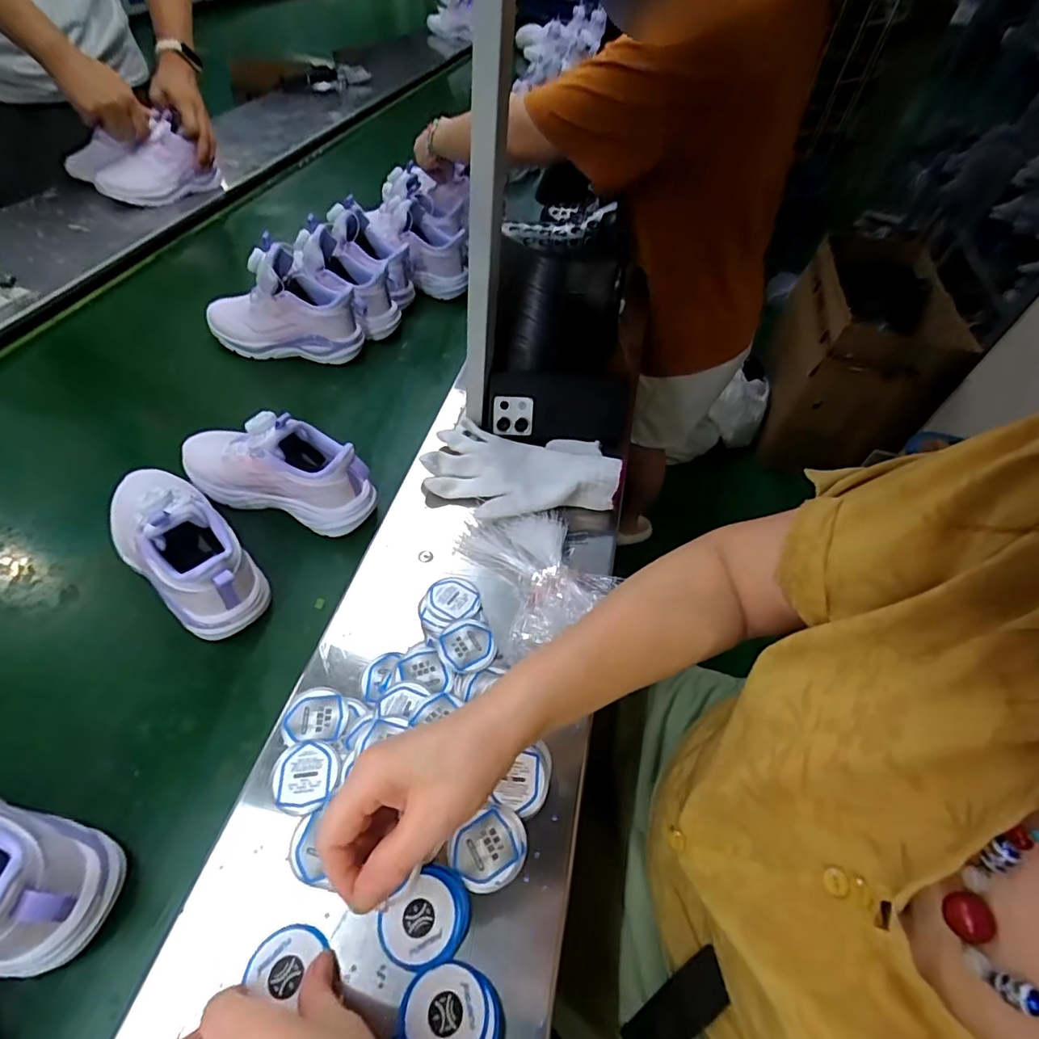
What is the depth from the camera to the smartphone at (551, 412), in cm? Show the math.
Opposite edges: (489, 410), (629, 413)
True span parallel to the image plane ≈ 16.5 cm
Apparent span = √((629 - 489)² + (413 - 410)²) = 140 px
Focal length ≈ 530 px
Depth = focal length × true span / apparent span = 530 × 16.5 / 140 = 62.5 cm
